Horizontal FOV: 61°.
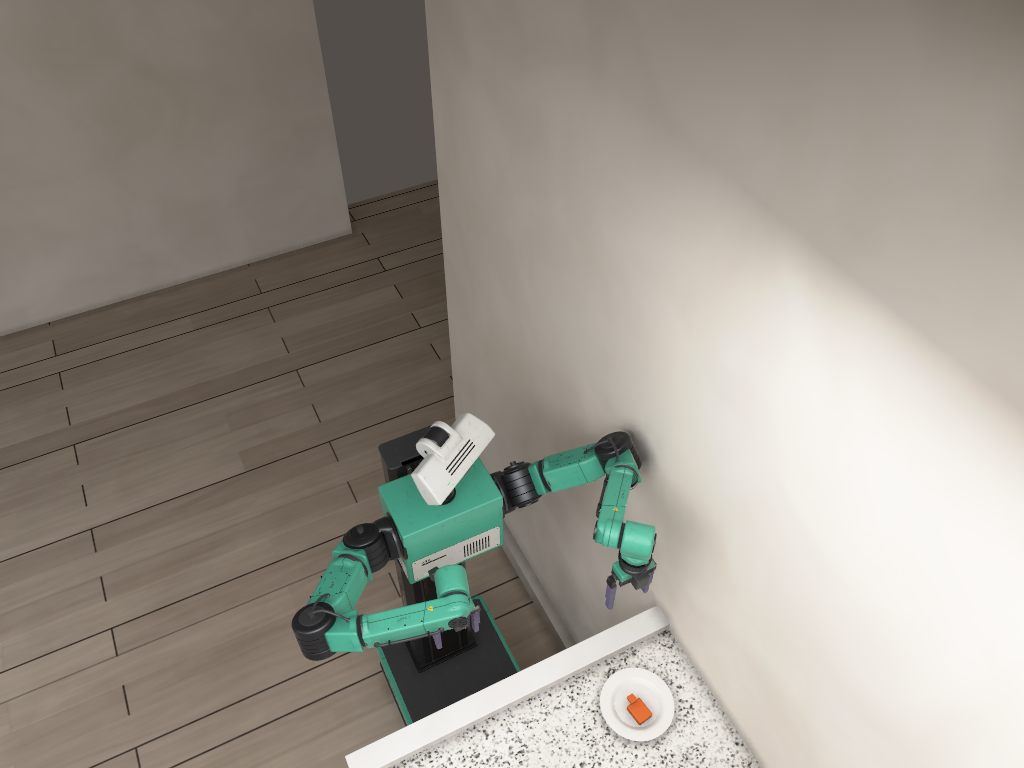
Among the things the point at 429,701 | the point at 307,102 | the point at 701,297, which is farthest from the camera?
the point at 307,102

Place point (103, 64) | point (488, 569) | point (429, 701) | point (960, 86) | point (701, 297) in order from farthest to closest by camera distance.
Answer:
point (103, 64) > point (488, 569) > point (429, 701) > point (701, 297) > point (960, 86)

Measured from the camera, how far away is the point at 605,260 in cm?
184.5

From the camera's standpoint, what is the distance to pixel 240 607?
3242 mm

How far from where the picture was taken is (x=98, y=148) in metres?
3.815

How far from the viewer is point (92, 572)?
131.51 inches

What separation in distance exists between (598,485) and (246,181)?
9.077 feet

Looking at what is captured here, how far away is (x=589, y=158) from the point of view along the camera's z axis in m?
1.756

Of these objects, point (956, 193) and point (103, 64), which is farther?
point (103, 64)

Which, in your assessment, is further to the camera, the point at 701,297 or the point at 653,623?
the point at 653,623

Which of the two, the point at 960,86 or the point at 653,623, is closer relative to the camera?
the point at 960,86

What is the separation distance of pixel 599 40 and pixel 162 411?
9.807 ft

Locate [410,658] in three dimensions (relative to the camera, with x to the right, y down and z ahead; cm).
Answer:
(-33.5, 90.6, 285.3)

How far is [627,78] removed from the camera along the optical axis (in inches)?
60.15

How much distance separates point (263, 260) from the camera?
459.8 centimetres

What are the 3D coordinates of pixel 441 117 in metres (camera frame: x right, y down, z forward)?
(-0.203, -0.766, 2.486)

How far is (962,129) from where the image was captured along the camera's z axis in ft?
3.118

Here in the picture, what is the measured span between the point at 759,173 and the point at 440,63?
1.321 m

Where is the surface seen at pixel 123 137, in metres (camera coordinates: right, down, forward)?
(-1.723, -1.093, 3.833)

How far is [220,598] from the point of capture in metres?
3.267

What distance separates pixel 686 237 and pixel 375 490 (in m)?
2.358

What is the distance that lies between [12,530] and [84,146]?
1662 mm

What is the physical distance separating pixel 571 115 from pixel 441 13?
26.71 inches
